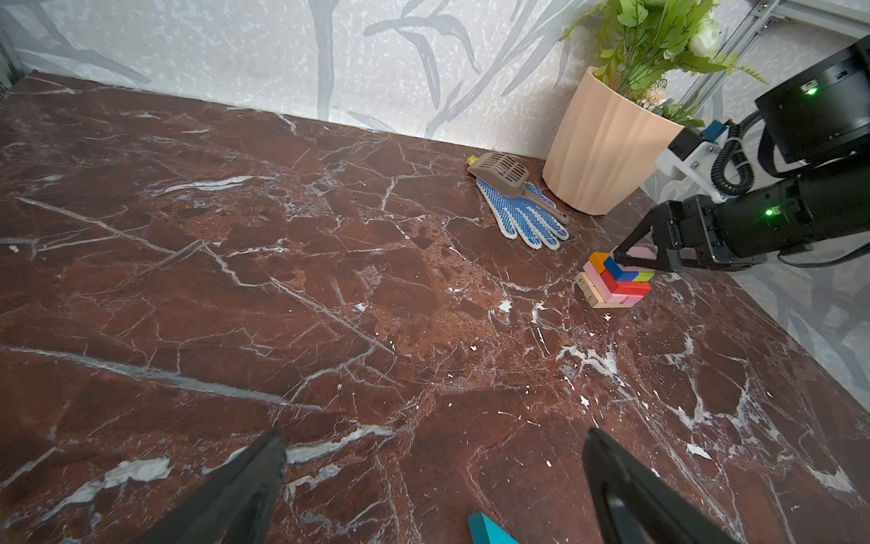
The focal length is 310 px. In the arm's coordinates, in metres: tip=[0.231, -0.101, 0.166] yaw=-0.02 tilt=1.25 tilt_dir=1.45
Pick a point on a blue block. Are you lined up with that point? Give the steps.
Blue block: pixel (623, 276)
Going straight down, the gripper lands at: (362, 522)
Gap right in the image ≈ 0.291 m
Gap up in the image ≈ 0.235 m
Image right, in the arm's axes = (cos(yaw), sin(yaw)) = (cos(-0.02), sin(-0.02)) = (1.000, -0.020)
Image up, in the arm's axes = (-sin(yaw), cos(yaw)) = (0.020, 1.000)
Move = gap right * image right + gap up * image up = 0.291 * (1.000, -0.020) + 0.235 * (0.020, 1.000) = (0.296, 0.229) m
New position = tip + move = (0.231, -0.101) + (0.296, 0.229) = (0.527, 0.128) m
Length of the move = sqrt(0.296^2 + 0.229^2) = 0.374 m
Lined up (within 0.02 m)? 0.374 >= 0.02, so no
